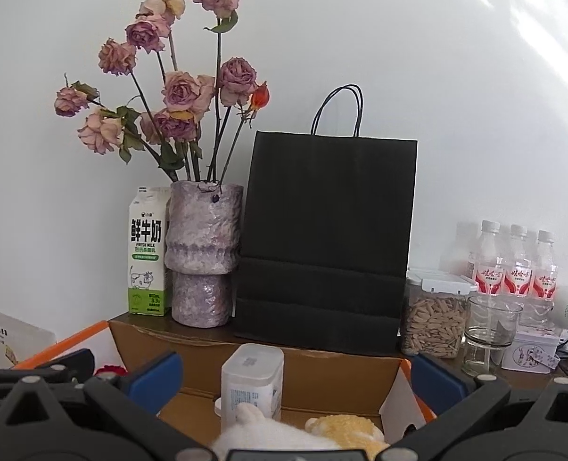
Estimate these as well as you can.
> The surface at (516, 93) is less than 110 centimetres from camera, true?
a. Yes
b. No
a
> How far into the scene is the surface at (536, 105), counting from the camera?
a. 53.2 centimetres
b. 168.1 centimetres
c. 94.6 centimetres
a
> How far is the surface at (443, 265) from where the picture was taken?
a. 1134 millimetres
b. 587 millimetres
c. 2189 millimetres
b
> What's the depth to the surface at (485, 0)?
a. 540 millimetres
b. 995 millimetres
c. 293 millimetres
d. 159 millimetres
a
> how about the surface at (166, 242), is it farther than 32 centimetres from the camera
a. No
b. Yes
b
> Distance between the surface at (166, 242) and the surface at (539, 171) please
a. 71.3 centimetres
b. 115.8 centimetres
a
